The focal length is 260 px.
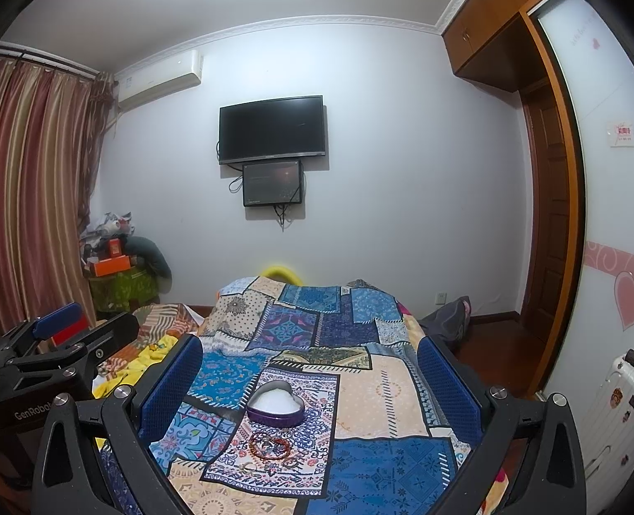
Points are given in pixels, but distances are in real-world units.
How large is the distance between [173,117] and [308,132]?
1121mm

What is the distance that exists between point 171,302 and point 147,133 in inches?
56.90

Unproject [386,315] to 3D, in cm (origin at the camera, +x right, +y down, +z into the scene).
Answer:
(25.9, 21.4, 91.3)

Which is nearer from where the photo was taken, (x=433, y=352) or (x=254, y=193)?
(x=433, y=352)

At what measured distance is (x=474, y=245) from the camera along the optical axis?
1672 mm

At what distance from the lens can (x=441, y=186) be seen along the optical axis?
5.261ft

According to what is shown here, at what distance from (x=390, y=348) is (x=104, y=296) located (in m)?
1.876

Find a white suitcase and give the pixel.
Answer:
[618,410]

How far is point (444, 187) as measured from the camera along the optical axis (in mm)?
1602

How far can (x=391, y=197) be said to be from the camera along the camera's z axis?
1.638 meters

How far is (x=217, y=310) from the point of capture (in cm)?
90.5

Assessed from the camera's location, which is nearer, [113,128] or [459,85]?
[459,85]

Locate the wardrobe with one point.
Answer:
(605, 199)

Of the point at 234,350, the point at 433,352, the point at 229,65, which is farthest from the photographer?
the point at 229,65

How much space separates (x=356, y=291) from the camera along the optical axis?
105.1 cm

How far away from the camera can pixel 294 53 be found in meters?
1.454

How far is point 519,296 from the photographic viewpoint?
1714 millimetres

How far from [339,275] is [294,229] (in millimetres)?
438

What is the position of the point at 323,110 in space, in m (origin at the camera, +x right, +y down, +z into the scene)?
(0.050, -0.963, 1.477)
